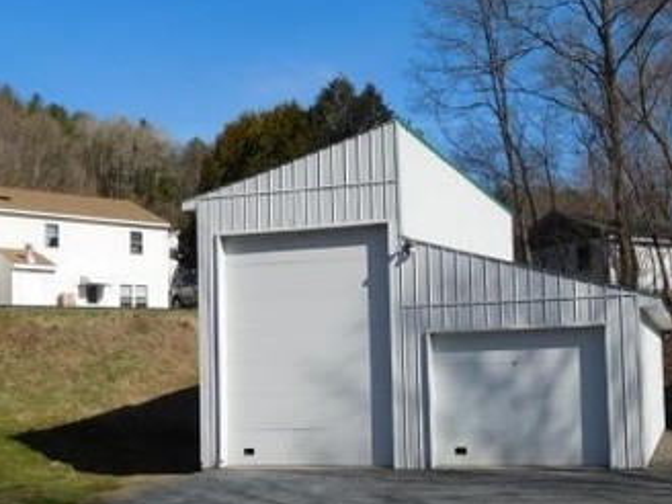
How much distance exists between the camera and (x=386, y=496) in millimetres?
12176

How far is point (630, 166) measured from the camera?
38801mm

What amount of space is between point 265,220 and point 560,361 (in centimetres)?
494

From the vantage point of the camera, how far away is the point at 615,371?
1370 cm

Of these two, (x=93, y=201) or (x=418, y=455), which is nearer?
(x=418, y=455)

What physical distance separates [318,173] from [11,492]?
6.44 metres

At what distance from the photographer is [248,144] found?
5104 cm

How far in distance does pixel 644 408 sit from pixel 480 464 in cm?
240

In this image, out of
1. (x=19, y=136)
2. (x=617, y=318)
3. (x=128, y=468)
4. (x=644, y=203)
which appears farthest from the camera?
(x=19, y=136)

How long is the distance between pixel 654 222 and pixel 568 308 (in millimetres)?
29112

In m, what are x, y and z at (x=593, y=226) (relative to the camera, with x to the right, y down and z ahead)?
(11.80, -1.16, 46.94)

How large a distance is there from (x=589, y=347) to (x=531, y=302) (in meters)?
1.01

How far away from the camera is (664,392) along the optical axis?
20383 millimetres

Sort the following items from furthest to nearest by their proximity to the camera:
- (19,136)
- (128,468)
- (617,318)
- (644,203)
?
1. (19,136)
2. (644,203)
3. (128,468)
4. (617,318)

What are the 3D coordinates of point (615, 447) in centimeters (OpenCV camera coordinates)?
(377, 263, 1357)

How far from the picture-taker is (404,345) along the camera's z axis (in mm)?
14878

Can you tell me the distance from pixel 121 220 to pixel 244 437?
3028 cm

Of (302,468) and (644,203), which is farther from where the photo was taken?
(644,203)

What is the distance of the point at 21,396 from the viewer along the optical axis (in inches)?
928

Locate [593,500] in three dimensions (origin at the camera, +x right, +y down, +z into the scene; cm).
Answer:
(284, 275, 1111)

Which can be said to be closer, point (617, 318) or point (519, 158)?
point (617, 318)

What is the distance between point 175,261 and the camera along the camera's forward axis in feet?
183

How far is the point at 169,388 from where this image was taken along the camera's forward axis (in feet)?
86.1
